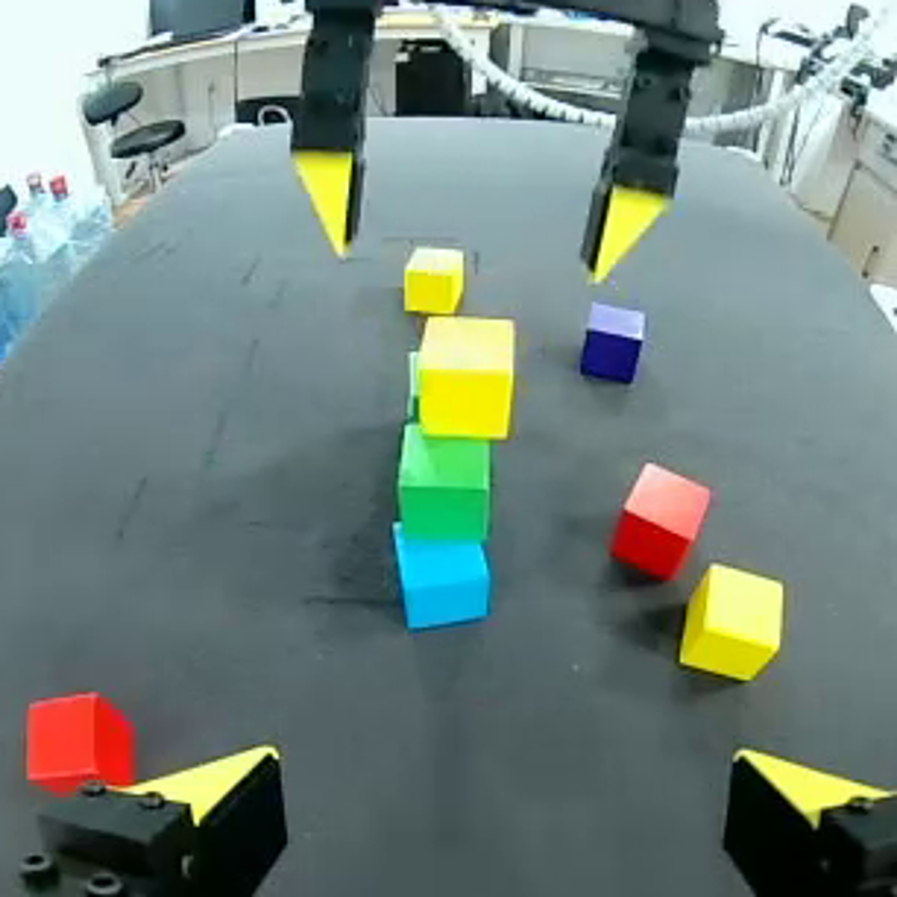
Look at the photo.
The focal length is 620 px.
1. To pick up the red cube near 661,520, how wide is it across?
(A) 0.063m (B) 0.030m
B
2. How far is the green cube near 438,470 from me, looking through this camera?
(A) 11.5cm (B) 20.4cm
B
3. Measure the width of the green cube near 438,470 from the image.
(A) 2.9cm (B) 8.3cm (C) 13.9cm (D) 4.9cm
A
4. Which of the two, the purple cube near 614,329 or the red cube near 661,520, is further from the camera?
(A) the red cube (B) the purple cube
B
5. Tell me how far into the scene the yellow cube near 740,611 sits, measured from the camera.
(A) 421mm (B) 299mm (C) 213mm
C
